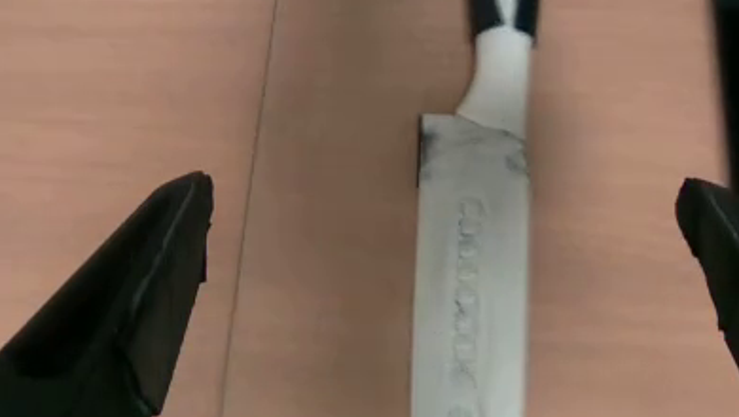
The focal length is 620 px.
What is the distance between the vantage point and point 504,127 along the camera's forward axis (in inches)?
9.74

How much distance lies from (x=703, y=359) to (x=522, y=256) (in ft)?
0.260

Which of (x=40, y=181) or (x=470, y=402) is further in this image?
(x=40, y=181)

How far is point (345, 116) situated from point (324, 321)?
0.091 meters

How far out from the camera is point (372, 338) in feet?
0.792

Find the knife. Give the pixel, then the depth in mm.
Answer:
(478,249), 234 mm

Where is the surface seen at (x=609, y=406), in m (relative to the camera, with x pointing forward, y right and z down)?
(0.224, 0.090, 0.074)

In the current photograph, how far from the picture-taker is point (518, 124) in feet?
0.815

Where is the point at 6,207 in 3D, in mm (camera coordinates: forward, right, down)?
(275, -158, 0)

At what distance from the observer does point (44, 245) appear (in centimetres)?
26.8

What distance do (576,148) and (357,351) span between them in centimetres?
12.6

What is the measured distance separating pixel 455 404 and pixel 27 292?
0.593 ft

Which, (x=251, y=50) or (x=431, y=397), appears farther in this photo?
(x=251, y=50)

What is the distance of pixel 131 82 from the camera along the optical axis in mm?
292

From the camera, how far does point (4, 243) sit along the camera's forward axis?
270 mm

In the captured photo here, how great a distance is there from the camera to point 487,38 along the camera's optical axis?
25.9 centimetres

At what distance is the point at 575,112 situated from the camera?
0.871 ft
